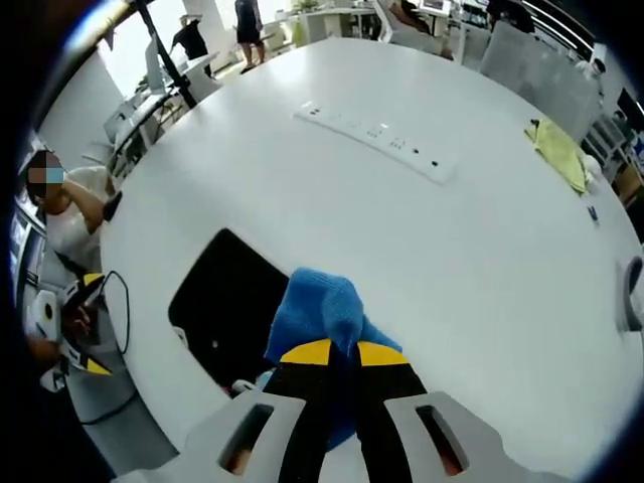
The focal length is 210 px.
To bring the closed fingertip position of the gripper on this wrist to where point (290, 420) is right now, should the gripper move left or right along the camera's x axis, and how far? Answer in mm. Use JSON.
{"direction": "left", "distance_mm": 25}

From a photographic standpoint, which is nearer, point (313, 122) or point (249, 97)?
point (313, 122)

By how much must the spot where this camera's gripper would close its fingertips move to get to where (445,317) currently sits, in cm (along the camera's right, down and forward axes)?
(10.5, 2.0, 6.5)

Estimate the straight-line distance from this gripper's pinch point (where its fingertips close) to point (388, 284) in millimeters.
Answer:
99

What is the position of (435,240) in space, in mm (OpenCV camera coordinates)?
(116, -6, 226)

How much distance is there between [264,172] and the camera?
0.295 m

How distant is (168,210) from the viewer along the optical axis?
303 mm

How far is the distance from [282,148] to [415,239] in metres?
0.246

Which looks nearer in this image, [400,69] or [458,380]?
[458,380]

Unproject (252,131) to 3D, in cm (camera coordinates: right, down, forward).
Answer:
(-15.9, -22.2, 34.6)

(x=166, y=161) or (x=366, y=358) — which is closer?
(x=366, y=358)

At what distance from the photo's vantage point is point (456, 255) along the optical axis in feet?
0.708

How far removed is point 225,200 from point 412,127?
12.70 inches

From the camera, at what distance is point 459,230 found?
0.226 metres

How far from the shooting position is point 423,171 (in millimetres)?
263

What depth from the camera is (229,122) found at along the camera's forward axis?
0.379m

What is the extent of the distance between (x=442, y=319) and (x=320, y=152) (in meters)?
0.275

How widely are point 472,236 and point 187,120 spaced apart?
0.755 metres

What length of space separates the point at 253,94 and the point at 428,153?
1.524ft

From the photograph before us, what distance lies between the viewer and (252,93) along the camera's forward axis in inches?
16.86

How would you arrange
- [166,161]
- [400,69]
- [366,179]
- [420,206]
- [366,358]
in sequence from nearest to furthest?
[366,358] < [420,206] < [366,179] < [166,161] < [400,69]

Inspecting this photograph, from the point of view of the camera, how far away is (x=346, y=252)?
23.3cm

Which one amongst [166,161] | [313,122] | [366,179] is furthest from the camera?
[166,161]

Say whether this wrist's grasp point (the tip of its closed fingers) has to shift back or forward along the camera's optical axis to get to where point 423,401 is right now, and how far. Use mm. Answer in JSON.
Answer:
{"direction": "back", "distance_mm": 73}

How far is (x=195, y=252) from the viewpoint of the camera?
25.9 centimetres

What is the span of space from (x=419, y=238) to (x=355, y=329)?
0.510 ft

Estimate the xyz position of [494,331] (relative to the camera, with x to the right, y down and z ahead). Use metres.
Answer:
(0.181, 0.097, 0.176)
